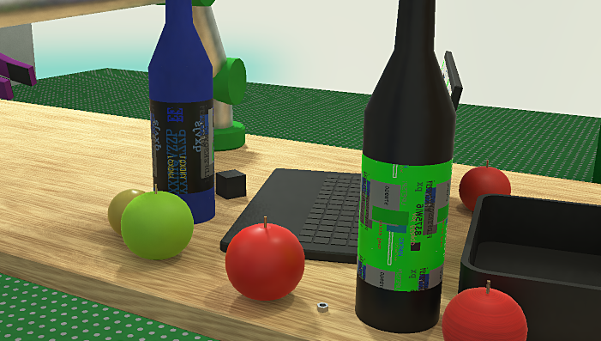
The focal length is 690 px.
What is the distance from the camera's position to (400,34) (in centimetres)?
55.4

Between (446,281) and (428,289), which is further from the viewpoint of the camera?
(446,281)

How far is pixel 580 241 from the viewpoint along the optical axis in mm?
766

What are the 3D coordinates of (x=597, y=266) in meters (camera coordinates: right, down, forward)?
(0.312, 0.101, 0.735)

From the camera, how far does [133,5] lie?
39.34 inches

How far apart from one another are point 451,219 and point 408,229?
0.321 metres

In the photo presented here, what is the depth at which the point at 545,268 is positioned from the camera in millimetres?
728

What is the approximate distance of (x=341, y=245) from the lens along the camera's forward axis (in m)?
0.752

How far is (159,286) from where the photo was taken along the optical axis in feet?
2.209

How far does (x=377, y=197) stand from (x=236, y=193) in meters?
0.394

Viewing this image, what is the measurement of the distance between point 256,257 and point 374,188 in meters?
0.125

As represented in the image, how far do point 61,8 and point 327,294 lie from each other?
21.99 inches

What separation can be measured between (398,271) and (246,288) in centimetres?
13.9

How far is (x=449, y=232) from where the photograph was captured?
831mm

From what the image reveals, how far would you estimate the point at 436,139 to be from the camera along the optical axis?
21.76 inches

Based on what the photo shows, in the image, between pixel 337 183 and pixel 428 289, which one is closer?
pixel 428 289

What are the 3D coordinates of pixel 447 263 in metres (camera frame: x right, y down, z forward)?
(0.157, 0.099, 0.743)

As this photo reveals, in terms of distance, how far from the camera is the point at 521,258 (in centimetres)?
75.1

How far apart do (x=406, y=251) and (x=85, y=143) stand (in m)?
0.795

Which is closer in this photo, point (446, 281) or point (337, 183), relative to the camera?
point (446, 281)

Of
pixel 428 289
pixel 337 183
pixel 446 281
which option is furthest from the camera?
pixel 337 183

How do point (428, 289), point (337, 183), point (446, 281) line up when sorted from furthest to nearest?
point (337, 183)
point (446, 281)
point (428, 289)
